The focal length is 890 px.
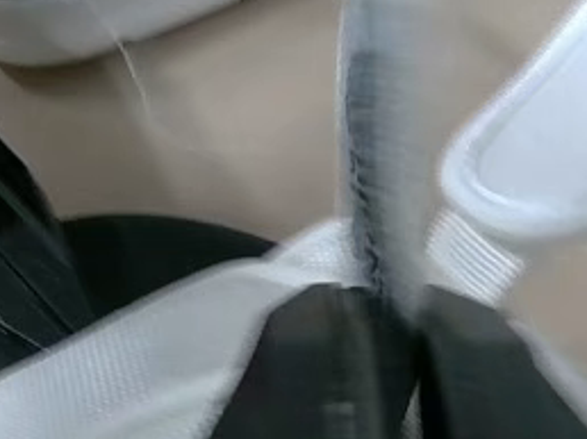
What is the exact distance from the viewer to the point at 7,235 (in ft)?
0.550

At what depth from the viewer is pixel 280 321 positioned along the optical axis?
8.1 centimetres

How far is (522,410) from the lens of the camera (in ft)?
0.226

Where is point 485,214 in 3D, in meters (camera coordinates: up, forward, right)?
(0.001, 0.130, 0.028)

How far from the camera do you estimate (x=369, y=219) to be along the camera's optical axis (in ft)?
0.289

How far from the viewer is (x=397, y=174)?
0.289 ft

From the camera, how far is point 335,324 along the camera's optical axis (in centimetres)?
7.9

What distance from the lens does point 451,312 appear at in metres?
0.082

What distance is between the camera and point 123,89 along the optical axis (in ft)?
0.897

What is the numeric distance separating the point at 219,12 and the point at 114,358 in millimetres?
178

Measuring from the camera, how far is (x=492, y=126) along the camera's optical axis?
0.420 ft

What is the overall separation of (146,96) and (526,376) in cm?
21.2

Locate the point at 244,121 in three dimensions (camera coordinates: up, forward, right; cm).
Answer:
(2.8, 25.6, -1.5)

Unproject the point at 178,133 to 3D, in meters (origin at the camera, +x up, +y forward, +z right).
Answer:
(0.025, 0.256, -0.034)
